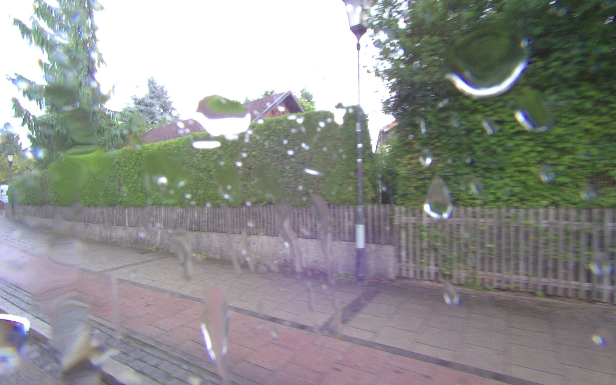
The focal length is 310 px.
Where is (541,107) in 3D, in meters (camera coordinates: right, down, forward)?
(2.72, -1.02, 3.68)

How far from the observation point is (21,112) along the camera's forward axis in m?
15.3

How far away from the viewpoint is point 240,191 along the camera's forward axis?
6.18m

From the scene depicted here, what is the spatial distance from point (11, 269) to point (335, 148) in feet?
21.9

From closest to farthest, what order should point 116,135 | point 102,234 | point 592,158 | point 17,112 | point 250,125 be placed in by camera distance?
point 592,158, point 250,125, point 102,234, point 116,135, point 17,112

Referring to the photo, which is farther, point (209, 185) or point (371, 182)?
point (209, 185)

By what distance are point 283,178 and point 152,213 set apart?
14.6 ft

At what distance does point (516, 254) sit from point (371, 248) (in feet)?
5.99

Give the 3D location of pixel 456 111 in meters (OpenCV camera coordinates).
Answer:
(1.91, -1.08, 4.07)

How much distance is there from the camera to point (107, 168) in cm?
944

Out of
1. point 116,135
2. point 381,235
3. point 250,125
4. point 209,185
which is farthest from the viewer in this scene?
point 116,135

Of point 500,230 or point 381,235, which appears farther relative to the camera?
point 381,235

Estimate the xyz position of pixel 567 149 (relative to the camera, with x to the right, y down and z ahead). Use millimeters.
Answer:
(2939, -540, 3573)

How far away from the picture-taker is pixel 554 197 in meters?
3.62

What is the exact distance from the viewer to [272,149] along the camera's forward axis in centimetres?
566

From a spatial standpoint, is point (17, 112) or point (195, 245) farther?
point (17, 112)

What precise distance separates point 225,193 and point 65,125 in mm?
12386

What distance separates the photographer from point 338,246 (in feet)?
16.6

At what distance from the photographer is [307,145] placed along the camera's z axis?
17.0 ft

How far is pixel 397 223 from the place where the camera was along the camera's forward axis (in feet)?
14.8

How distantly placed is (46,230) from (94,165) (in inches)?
208

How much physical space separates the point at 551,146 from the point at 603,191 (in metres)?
0.69

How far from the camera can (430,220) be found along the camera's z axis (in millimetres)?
4297
